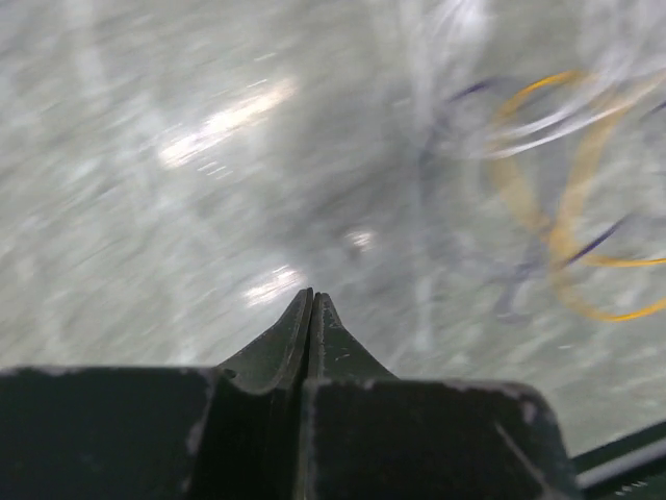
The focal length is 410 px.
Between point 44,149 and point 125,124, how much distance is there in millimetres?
40

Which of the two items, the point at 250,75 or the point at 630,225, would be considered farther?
the point at 630,225

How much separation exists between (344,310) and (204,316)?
0.244ft

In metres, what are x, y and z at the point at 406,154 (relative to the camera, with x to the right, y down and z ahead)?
(0.036, -0.047, 0.194)

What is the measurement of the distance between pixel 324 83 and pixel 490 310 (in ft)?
0.479

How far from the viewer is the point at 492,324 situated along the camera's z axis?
22.4 cm

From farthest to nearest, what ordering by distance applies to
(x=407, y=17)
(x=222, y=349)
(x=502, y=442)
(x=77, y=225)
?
1. (x=222, y=349)
2. (x=77, y=225)
3. (x=407, y=17)
4. (x=502, y=442)

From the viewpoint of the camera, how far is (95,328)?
8.44 inches

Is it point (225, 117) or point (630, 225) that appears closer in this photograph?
point (225, 117)

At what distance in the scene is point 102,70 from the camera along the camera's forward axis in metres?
0.177

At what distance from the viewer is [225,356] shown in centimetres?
22.3

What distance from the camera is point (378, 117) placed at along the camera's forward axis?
189 mm

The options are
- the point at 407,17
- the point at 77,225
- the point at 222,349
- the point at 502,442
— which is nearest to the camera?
the point at 502,442

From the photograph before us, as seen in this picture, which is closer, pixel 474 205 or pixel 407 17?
pixel 407 17

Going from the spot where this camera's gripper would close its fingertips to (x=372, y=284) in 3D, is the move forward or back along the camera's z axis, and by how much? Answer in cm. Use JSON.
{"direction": "forward", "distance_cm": 6.5}

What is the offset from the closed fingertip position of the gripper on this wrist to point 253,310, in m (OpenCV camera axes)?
(-0.035, 0.013, 0.066)

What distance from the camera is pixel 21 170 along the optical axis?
188 mm

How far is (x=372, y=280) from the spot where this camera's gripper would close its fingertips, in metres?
0.070

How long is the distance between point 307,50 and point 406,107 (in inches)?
2.01

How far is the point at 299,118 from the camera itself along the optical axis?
0.187 metres

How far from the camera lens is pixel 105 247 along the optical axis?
0.201 metres

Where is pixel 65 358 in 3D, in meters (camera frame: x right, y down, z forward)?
(-0.145, 0.058, 0.219)

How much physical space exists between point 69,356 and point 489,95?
253mm

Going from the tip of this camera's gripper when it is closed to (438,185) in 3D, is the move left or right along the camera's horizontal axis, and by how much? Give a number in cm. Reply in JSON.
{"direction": "right", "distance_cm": 5.8}

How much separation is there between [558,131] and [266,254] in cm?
15.4

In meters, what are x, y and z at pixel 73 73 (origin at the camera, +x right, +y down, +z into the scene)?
(-0.114, -0.079, 0.177)

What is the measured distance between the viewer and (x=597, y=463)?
26.0 cm
